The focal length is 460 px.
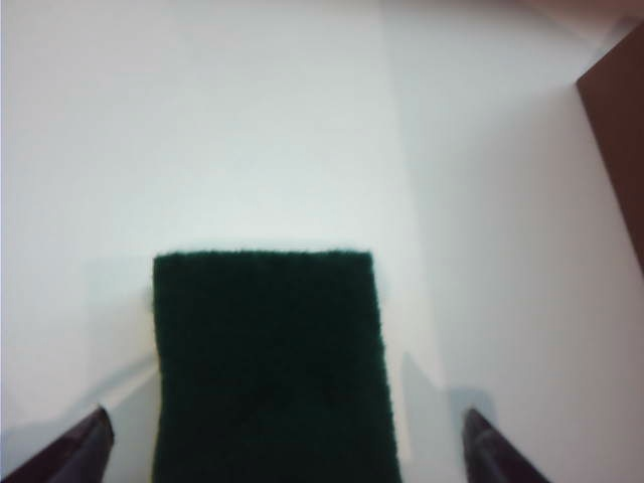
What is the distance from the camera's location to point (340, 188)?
197 millimetres

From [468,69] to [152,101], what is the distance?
0.546 ft

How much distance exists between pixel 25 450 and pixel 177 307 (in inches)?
2.35

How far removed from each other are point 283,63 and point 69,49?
8.7cm

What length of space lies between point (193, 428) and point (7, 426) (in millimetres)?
57

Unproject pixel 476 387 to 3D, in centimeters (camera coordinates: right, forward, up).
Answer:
(5.8, 18.2, -5.8)

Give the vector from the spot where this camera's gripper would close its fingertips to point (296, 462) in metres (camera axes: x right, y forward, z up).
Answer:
(0.000, 0.031, -0.022)

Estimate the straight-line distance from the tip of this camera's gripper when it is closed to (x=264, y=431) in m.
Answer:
0.035

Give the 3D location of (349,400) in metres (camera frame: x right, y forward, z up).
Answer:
(0.006, 0.137, -0.047)

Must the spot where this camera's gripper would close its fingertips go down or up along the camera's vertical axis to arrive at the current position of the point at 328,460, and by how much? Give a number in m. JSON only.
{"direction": "down", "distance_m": 0.023}

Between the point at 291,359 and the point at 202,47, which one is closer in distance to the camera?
the point at 291,359

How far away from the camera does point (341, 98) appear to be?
216mm

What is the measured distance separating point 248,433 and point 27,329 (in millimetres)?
77

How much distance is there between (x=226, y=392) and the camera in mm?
126

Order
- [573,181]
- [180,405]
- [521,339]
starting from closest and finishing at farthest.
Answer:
[180,405] < [521,339] < [573,181]

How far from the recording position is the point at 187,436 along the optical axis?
0.394ft

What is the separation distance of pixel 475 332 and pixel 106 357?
0.139 m

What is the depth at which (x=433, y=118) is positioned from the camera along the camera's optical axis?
0.754ft

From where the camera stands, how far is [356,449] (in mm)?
132

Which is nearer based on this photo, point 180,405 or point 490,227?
point 180,405

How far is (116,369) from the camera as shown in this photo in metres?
0.145

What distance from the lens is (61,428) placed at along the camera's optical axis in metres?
0.135

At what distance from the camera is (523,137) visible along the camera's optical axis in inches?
9.68

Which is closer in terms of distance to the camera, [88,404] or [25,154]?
[88,404]

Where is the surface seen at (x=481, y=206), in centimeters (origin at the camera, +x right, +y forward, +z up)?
(7.2, 21.9, 1.7)

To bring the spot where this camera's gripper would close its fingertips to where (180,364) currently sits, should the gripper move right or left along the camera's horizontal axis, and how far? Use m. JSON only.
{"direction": "left", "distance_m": 0.032}

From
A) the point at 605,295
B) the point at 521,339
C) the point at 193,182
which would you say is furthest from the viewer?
the point at 605,295
